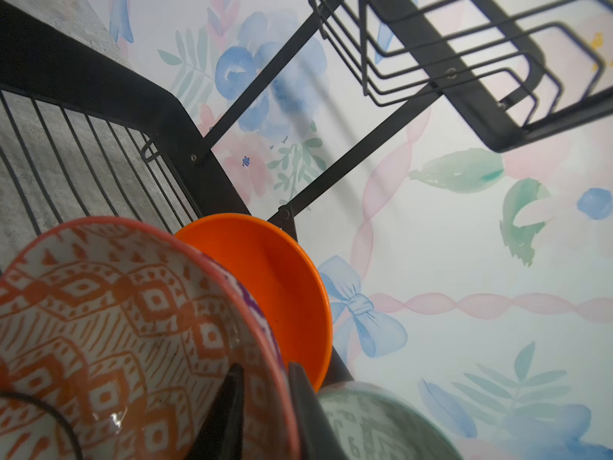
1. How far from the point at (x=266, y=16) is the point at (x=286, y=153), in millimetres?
It's about 160 millimetres.
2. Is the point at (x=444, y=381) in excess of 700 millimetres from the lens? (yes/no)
No.
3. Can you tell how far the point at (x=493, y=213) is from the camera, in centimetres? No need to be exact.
Roughly 32 centimetres.
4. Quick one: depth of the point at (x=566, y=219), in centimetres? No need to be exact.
The depth is 31 centimetres.
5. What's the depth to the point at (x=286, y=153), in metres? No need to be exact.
The camera is 0.34 metres from the point at (x=286, y=153).
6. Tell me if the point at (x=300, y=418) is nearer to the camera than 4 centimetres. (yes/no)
No.
